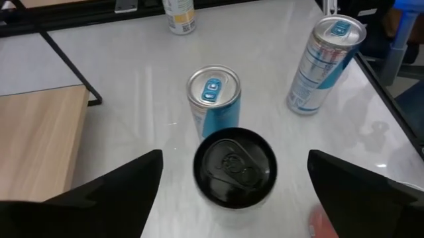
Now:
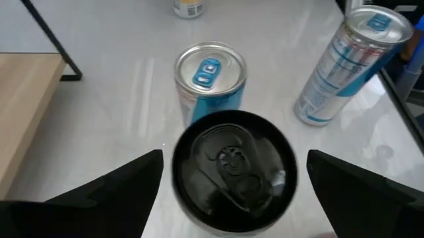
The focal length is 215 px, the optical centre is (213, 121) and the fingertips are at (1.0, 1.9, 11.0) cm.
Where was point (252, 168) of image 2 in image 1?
[246, 164]
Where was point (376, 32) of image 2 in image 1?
[339, 37]
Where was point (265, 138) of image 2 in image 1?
[253, 143]
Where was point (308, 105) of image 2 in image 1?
[297, 98]
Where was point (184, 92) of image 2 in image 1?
[196, 107]
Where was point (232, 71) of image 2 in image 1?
[229, 85]
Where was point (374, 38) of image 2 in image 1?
[337, 42]
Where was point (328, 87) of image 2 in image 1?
[309, 83]
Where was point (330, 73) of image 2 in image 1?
[309, 72]
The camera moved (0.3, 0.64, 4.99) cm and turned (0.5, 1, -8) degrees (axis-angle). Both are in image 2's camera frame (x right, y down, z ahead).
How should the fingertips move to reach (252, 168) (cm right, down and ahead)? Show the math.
Match in image 1: (246, 164)
Lens distortion: too large to triangulate
Depth by eye ≈ 9.0 cm
Right of the camera = (x - centre x) · depth / focal length = (252 - 213) · 9.0 / 215 = 1.6 cm
Down from the camera = (y - centre y) · depth / focal length = (168 - 121) · 9.0 / 215 = 2.0 cm
Offset = (right, down, depth) - fingertips = (1.6, 2.0, 9.0) - (1.0, 1.9, 11.0) = (0.6, 0.1, -2.0) cm
Would the fingertips close on that exact spot? yes
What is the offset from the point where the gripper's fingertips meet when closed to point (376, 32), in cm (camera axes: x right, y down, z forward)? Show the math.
Match in image 1: (339, 37)
Lens distortion: small
With the camera's turn undone = (339, 37) rotated by (-0.5, -1, 8) degrees = (344, 58)
Parallax in x = 344 - 376 = -32 px
Pixels from centre = 344 - 213 = 131 px
Depth = (focal length · move right - pixels from centre · move ahead) / parallax = (215 · 0.3 - 131 · 4.99) / (-32) = (64.5 - 653.69) / (-32) = -589.19 / (-32) = 18.4 cm
Right of the camera ≈ 14.1 cm
Down from the camera ≈ -7.7 cm
Offset = (right, down, depth) - fingertips = (14.1, -7.7, 18.4) - (1.0, 1.9, 11.0) = (13.1, -9.6, 7.4) cm
Would the fingertips close on that exact spot? no
